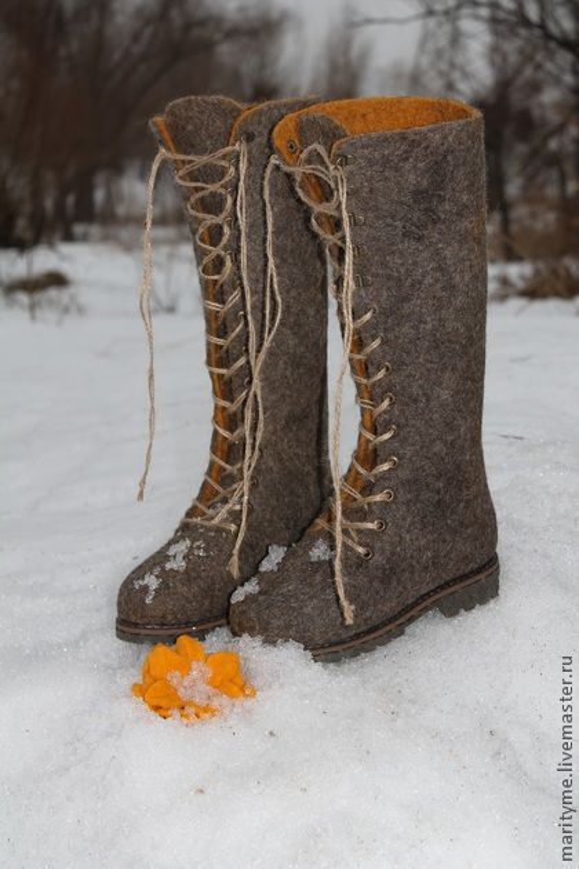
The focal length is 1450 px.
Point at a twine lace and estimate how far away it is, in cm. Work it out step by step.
Location: (352, 326)
Edges: (323, 148), (352, 620)
Size in pixels = sqrt((352 - 323)**2 + (620 - 148)**2) = 473 px
True size ~ 33.7 cm
Distance = focal length * true size / size in pixels = 1450 * 33.7 / 473 = 103.3 cm
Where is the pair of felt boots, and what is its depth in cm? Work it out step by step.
Location: (275, 374)
Edges: (316, 655), (345, 101)
Size in pixels = sqrt((345 - 316)**2 + (655 - 101)**2) = 555 px
True size ~ 41.0 cm
Distance = focal length * true size / size in pixels = 1450 * 41.0 / 555 = 107.1 cm
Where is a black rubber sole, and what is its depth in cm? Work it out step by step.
Location: (419, 607)
Edges: (316, 660), (499, 571)
Size in pixels = sqrt((499 - 316)**2 + (660 - 571)**2) = 203 px
True size ~ 15.4 cm
Distance = focal length * true size / size in pixels = 1450 * 15.4 / 203 = 110.0 cm
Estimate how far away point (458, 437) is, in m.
1.085
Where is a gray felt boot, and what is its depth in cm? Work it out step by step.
Location: (396, 371)
Edges: (375, 644), (408, 98)
Size in pixels = sqrt((408 - 375)**2 + (644 - 98)**2) = 547 px
True size ~ 39.7 cm
Distance = focal length * true size / size in pixels = 1450 * 39.7 / 547 = 105.2 cm
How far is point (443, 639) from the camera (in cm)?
108.0
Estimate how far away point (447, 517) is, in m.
1.089
